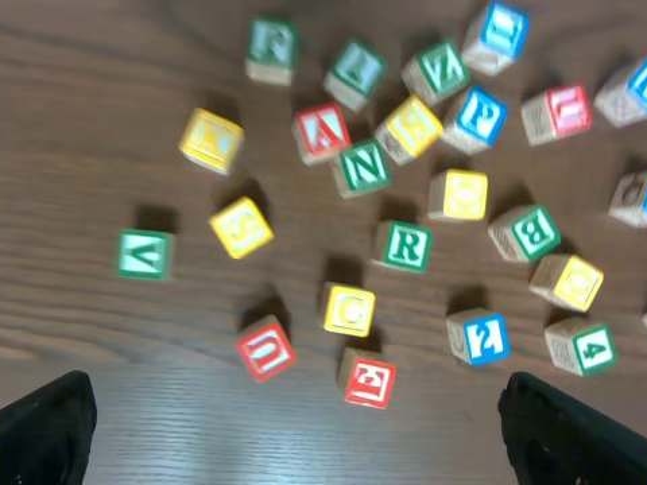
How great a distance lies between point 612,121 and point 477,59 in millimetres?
125

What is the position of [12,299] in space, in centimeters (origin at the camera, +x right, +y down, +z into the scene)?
(-21.3, 3.9, 28.4)

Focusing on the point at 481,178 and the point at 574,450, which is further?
the point at 481,178

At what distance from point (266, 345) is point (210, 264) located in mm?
71

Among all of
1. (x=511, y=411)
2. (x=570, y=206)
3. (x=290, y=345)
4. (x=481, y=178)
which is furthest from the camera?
(x=570, y=206)

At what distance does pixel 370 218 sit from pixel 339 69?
0.348 feet

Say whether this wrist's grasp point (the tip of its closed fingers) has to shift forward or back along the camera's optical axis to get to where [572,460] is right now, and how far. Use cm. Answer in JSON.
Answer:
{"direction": "back", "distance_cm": 2.4}

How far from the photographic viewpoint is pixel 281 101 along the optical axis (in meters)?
0.32

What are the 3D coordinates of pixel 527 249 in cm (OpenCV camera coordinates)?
(14.1, 0.5, 31.4)

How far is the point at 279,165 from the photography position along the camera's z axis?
315 millimetres

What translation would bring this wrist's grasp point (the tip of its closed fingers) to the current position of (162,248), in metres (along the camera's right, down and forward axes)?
(-0.095, -0.030, 0.177)

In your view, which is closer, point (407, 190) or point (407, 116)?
point (407, 116)

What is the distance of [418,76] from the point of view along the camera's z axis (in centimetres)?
30.9

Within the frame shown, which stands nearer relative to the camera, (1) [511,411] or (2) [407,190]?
(1) [511,411]

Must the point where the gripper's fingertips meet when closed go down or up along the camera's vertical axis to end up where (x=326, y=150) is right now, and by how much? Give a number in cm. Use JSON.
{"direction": "up", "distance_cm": 9.5}

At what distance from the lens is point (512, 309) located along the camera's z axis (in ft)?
1.13

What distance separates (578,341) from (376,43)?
259 mm

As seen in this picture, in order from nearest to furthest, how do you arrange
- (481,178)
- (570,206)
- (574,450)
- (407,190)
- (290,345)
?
(574,450)
(290,345)
(481,178)
(407,190)
(570,206)

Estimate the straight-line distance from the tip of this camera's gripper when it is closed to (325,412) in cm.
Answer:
24.3

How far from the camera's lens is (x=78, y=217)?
0.956 ft

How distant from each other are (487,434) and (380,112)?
257 millimetres

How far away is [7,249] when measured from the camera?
28.4 cm

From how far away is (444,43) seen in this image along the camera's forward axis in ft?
1.10

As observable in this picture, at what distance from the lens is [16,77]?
11.23 inches

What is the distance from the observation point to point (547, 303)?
349 millimetres

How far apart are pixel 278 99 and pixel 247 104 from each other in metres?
0.02

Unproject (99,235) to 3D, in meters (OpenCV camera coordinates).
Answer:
(-0.156, -0.005, 0.294)
